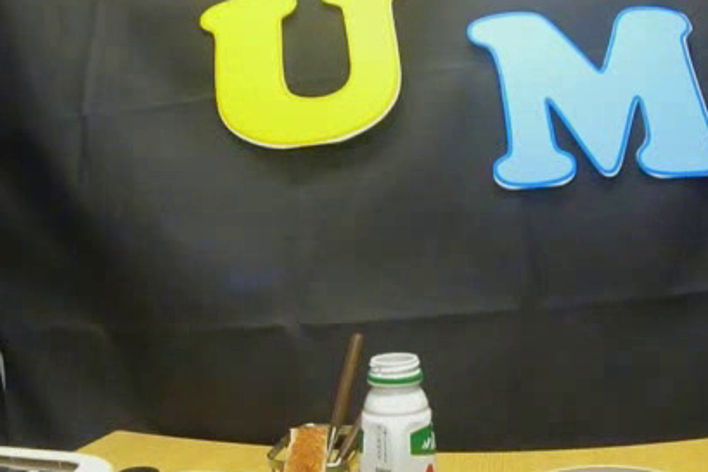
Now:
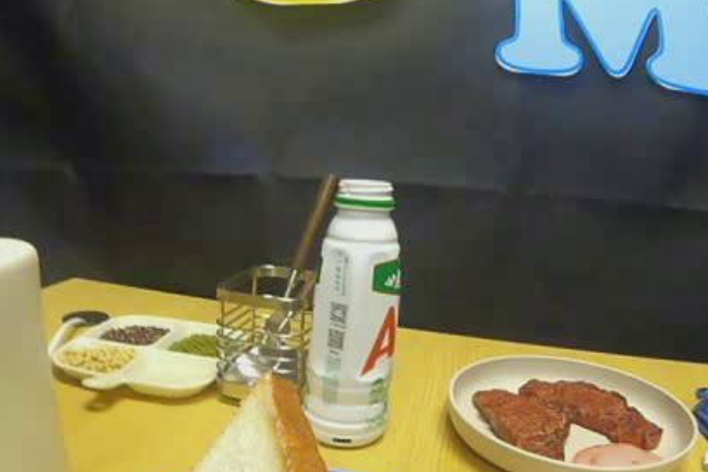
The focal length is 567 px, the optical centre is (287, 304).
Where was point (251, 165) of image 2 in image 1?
[276, 309]
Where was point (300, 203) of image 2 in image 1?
[329, 352]
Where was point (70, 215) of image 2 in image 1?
[107, 373]
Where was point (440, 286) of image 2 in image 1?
[470, 409]
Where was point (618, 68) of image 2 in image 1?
[611, 166]
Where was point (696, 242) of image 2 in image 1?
[706, 322]
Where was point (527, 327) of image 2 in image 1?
[555, 432]
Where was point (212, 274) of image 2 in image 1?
[252, 414]
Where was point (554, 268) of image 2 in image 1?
[575, 372]
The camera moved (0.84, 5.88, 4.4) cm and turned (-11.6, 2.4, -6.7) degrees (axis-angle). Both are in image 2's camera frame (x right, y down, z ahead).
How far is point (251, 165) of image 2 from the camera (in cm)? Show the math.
In image 1: (276, 309)
Lens distortion: too large to triangulate
Estimated depth ≈ 73.6 cm
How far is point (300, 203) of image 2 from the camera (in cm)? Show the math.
In image 1: (329, 352)
Lens distortion: too large to triangulate
Estimated depth ≈ 73.2 cm
